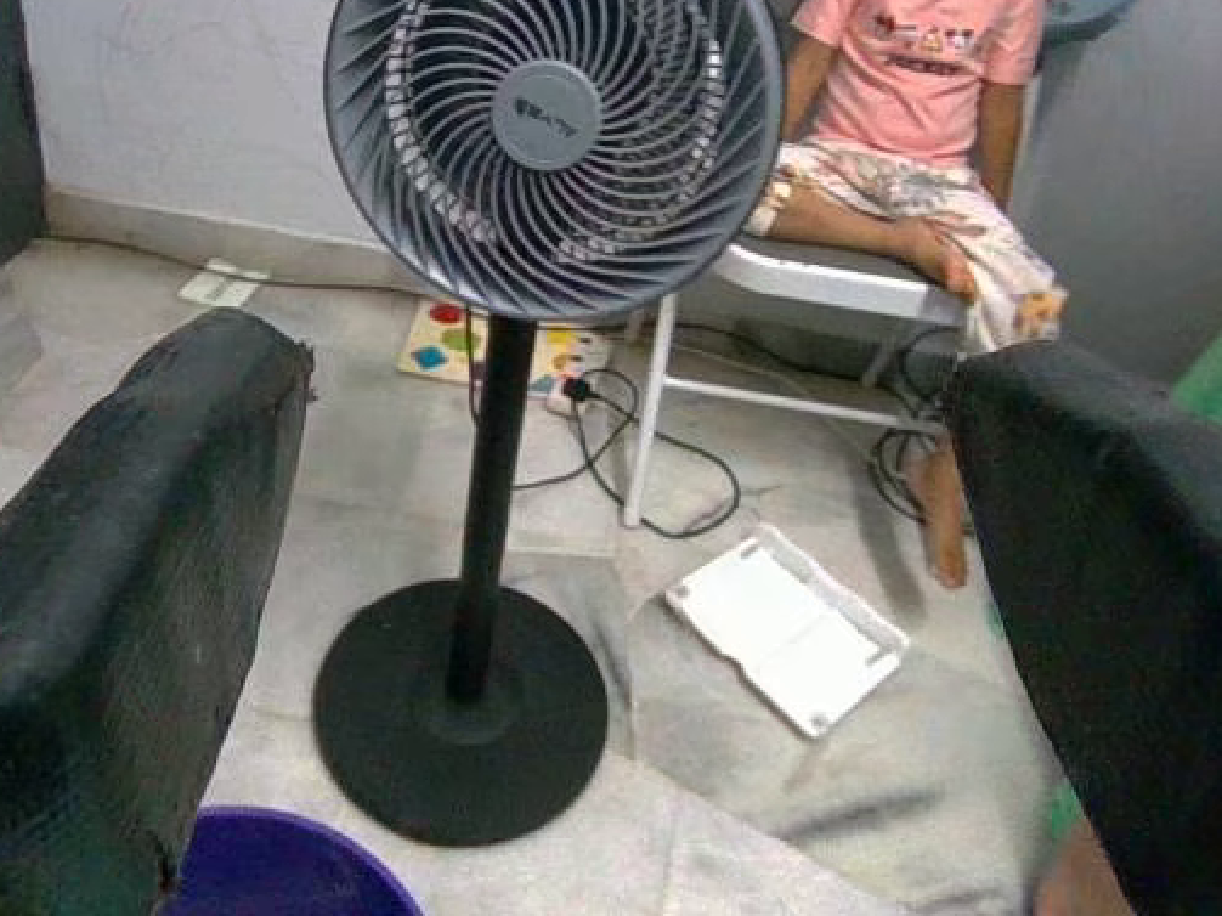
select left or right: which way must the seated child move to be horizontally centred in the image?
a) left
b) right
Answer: a)
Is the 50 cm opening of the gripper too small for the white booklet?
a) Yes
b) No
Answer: b)
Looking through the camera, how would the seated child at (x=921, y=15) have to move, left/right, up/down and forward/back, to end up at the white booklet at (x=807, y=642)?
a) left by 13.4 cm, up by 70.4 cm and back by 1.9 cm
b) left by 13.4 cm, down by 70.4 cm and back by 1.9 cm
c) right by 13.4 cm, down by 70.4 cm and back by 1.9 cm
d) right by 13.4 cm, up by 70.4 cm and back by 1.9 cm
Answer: b)
